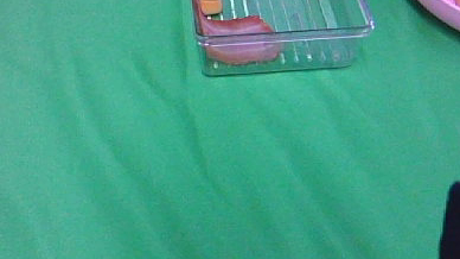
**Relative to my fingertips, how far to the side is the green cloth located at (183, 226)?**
left: 1.2 centimeters

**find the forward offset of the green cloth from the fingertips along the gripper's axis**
around 21.8 centimeters

